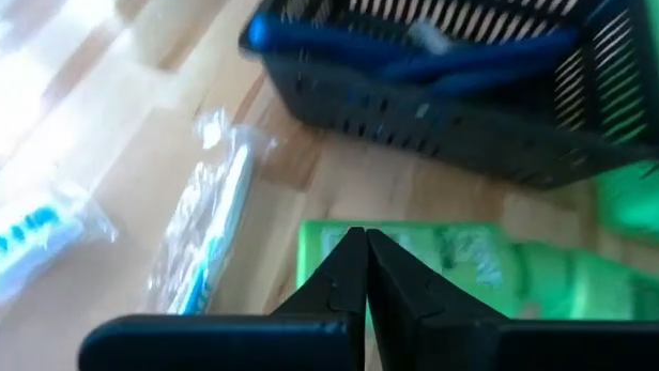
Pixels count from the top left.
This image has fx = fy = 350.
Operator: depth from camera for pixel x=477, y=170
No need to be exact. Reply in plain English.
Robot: 16 cm.
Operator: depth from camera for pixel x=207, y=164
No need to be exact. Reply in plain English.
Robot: 16 cm.
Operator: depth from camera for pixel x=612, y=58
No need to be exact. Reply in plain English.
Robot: 15 cm.
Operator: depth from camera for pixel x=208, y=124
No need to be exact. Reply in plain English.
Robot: 17 cm.
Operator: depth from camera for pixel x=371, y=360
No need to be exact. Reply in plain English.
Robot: 13 cm.
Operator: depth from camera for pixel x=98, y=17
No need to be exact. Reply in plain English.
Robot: 21 cm.
